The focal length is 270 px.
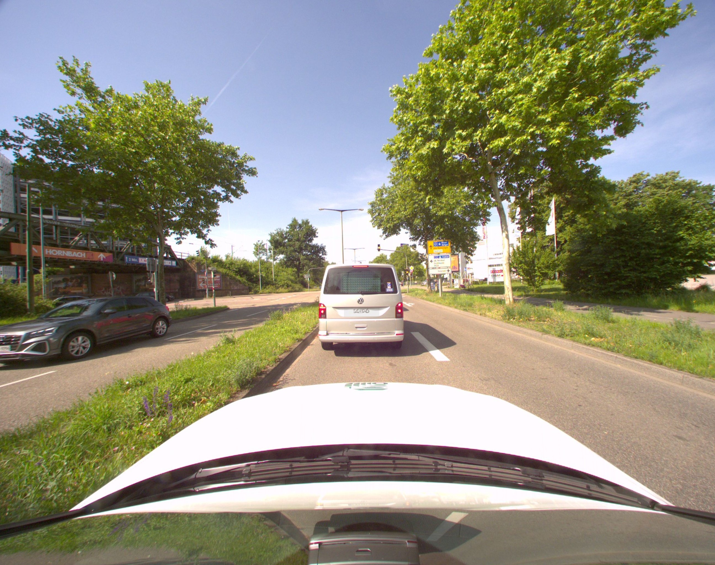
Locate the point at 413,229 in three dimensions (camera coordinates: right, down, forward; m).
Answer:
(4.82, -4.85, 25.32)

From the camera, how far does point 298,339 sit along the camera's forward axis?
253 inches

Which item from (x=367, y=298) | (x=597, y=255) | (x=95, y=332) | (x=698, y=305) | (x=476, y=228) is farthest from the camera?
(x=476, y=228)

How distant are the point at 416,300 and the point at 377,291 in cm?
1705

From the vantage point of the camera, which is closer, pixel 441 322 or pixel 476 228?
pixel 441 322

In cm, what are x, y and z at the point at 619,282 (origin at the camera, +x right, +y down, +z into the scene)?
(1303, 8, 1353)

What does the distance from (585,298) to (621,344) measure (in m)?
12.8

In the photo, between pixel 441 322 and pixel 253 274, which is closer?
pixel 441 322

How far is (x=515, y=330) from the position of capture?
319 inches

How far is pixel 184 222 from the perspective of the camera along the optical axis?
17.2 meters

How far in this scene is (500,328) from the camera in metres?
8.63

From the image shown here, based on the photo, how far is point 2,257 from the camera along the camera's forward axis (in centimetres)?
2421

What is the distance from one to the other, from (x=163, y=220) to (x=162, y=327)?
10.0 m

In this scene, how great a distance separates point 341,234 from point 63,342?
26.5m

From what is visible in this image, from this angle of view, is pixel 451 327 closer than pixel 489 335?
No

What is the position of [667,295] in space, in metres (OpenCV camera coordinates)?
(15.14, 0.70, 13.27)

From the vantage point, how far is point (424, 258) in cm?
2721

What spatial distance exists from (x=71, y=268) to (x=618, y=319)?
5482 cm

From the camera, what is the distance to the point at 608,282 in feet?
49.5

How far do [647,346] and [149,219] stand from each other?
2275 cm

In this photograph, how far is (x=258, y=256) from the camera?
6339 centimetres

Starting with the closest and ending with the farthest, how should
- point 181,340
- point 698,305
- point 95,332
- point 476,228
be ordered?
1. point 95,332
2. point 181,340
3. point 698,305
4. point 476,228

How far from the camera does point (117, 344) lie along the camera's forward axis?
7559 millimetres
